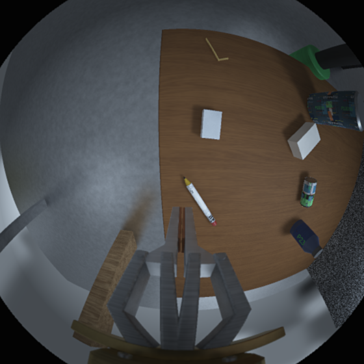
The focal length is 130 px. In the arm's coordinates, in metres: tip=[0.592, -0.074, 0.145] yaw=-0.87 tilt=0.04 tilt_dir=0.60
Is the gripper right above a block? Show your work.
Block: at (211, 124)
Spot straight below the gripper: (183, 175)
Offset right in the picture ~ 0.036 m
Offset up in the picture ~ 0.080 m
Picture right, in the arm's axes = (cos(yaw), sin(yaw)) = (cos(-0.87), sin(-0.87)) = (0.645, -0.764)
Picture up, in the arm's axes = (-sin(yaw), cos(yaw)) = (0.764, 0.645)
Move = offset right * picture right + offset up * picture up = 0.036 * (0.645, -0.764) + 0.080 * (0.764, 0.645) = (0.084, 0.024) m
Target = tip + move = (0.592, -0.074) + (0.084, 0.024) = (0.676, -0.050) m
Distance to move = sqrt(0.084**2 + 0.024**2) = 0.087 m
Lined up (within 0.02 m)? 0.087 >= 0.02, so no
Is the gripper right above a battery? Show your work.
Battery: at (308, 192)
Spot straight below the gripper: (183, 175)
Offset right in the picture ~ 0.268 m
Offset up in the picture ~ -0.016 m
Picture right, in the arm's axes = (cos(yaw), sin(yaw)) = (cos(-0.87), sin(-0.87)) = (0.645, -0.764)
Picture up, in the arm's axes = (-sin(yaw), cos(yaw)) = (0.764, 0.645)
Move = offset right * picture right + offset up * picture up = 0.268 * (0.645, -0.764) + (-0.016) * (0.764, 0.645) = (0.161, -0.215) m
Target = tip + move = (0.592, -0.074) + (0.161, -0.215) = (0.753, -0.289) m
Distance to move = sqrt(0.161**2 + (-0.215)**2) = 0.269 m
Lined up (within 0.02 m)? 0.269 >= 0.02, so no
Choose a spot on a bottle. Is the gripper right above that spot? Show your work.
Bottle: at (306, 238)
Spot straight below the gripper: (183, 175)
Offset right in the picture ~ 0.303 m
Offset up in the picture ~ -0.125 m
Picture right, in the arm's axes = (cos(yaw), sin(yaw)) = (cos(-0.87), sin(-0.87)) = (0.645, -0.764)
Picture up, in the arm's axes = (-sin(yaw), cos(yaw)) = (0.764, 0.645)
Move = offset right * picture right + offset up * picture up = 0.303 * (0.645, -0.764) + (-0.125) * (0.764, 0.645) = (0.100, -0.312) m
Target = tip + move = (0.592, -0.074) + (0.100, -0.312) = (0.692, -0.386) m
Distance to move = sqrt(0.100**2 + (-0.312)**2) = 0.328 m
Lined up (within 0.02 m)? 0.328 >= 0.02, so no
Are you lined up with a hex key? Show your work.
Hex key: at (214, 52)
Spot straight below the gripper: (183, 175)
Offset right in the picture ~ 0.044 m
Offset up in the picture ~ 0.204 m
Picture right, in the arm's axes = (cos(yaw), sin(yaw)) = (cos(-0.87), sin(-0.87)) = (0.645, -0.764)
Picture up, in the arm's axes = (-sin(yaw), cos(yaw)) = (0.764, 0.645)
Move = offset right * picture right + offset up * picture up = 0.044 * (0.645, -0.764) + 0.204 * (0.764, 0.645) = (0.184, 0.098) m
Target = tip + move = (0.592, -0.074) + (0.184, 0.098) = (0.776, 0.024) m
Distance to move = sqrt(0.184**2 + 0.098**2) = 0.208 m
Lined up (within 0.02 m)? 0.208 >= 0.02, so no
